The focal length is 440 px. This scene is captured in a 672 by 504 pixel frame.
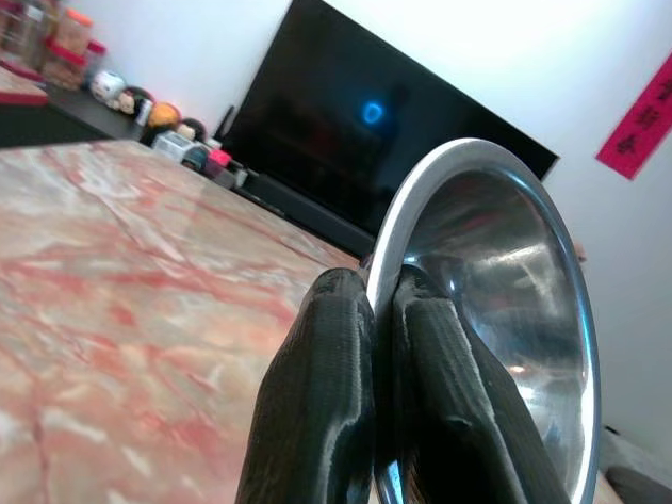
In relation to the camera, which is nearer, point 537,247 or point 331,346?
point 331,346

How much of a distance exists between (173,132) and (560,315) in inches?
54.04

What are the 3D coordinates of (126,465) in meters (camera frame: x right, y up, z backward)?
(-0.127, -0.129, -0.261)

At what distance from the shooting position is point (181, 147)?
1334 millimetres

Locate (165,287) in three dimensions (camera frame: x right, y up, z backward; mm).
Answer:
(-176, -36, -449)

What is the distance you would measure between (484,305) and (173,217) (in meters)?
0.53

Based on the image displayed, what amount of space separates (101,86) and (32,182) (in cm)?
123.9

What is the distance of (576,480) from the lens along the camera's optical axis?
148 millimetres

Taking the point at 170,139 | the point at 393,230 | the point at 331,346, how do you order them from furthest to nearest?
the point at 170,139, the point at 393,230, the point at 331,346

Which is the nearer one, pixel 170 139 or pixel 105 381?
pixel 105 381

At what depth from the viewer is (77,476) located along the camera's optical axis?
0.793ft

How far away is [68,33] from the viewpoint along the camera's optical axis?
139.5cm

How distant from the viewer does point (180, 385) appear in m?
0.34

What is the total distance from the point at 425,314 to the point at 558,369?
0.12m

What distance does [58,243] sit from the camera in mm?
419

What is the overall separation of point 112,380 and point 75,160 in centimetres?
42.2

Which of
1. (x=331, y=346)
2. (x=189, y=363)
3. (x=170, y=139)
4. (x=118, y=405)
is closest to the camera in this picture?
(x=331, y=346)

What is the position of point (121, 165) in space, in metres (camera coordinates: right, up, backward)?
(-0.336, 0.136, -0.682)

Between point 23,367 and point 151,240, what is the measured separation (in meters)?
0.25

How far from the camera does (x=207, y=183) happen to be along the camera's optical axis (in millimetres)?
839

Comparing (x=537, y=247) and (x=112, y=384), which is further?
(x=112, y=384)

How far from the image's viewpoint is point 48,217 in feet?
1.47

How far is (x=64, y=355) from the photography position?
30.8 centimetres
